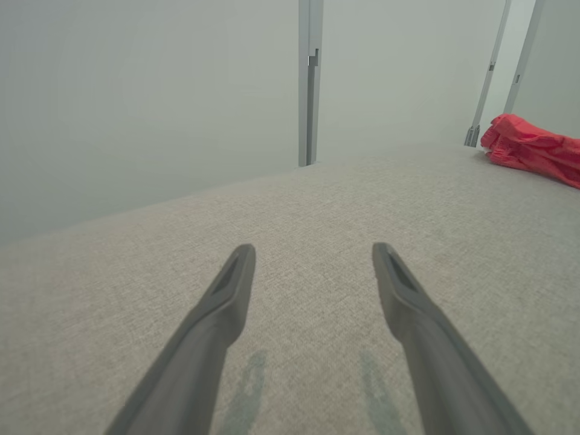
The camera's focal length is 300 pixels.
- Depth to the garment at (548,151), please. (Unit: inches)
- 12.7 in.
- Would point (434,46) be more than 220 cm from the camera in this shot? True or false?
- False.
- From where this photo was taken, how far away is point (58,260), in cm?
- 20.3 cm.
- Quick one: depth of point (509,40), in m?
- 1.132 m.
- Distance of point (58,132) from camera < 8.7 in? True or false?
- False.
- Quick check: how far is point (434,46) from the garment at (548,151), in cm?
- 74.7 cm.
